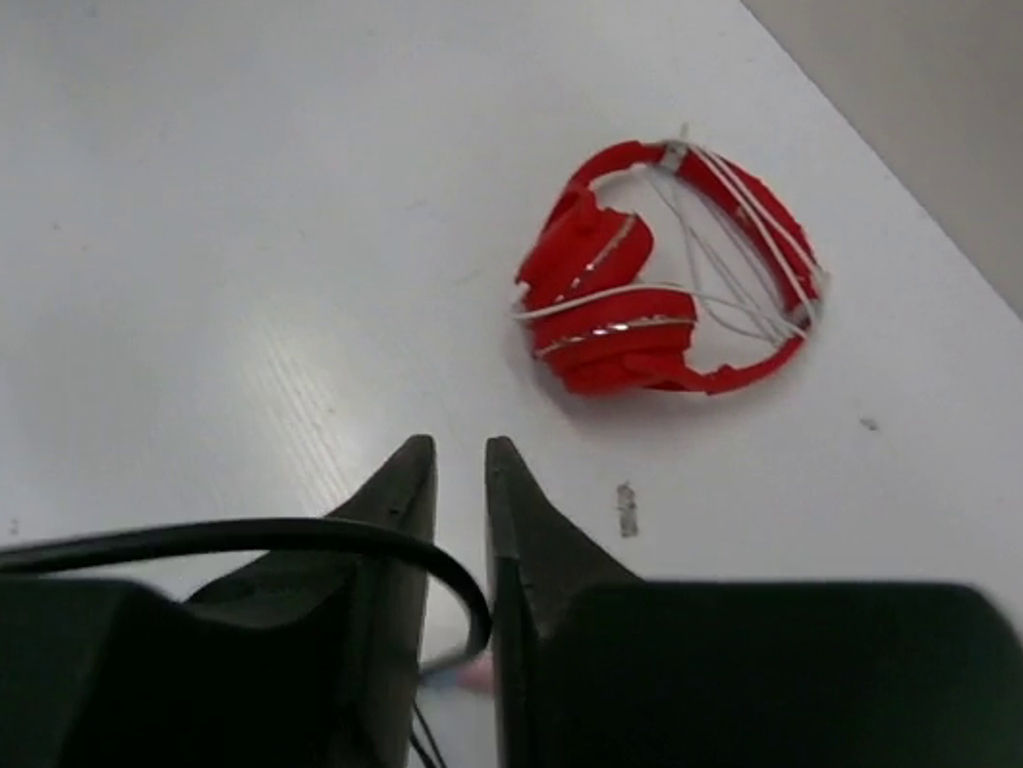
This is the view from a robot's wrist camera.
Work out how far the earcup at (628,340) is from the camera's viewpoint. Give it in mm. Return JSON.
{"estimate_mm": 400}
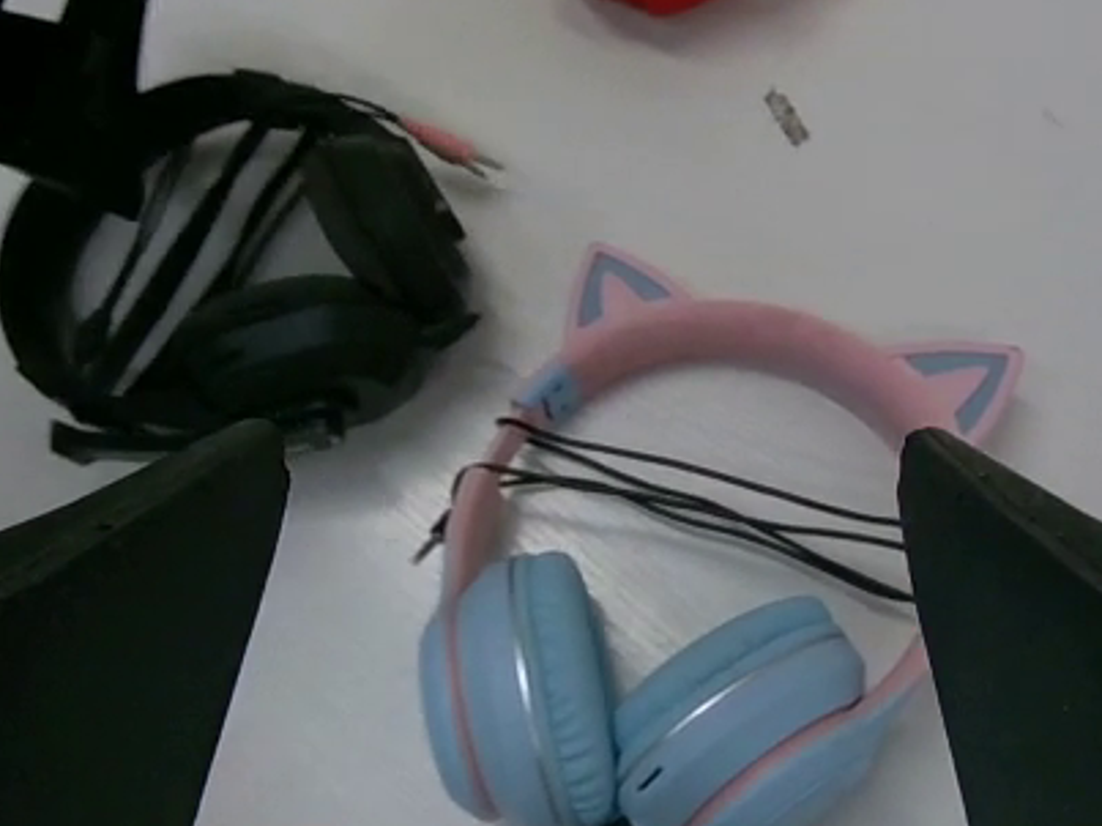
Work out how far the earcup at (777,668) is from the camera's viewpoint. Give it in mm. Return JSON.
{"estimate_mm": 307}
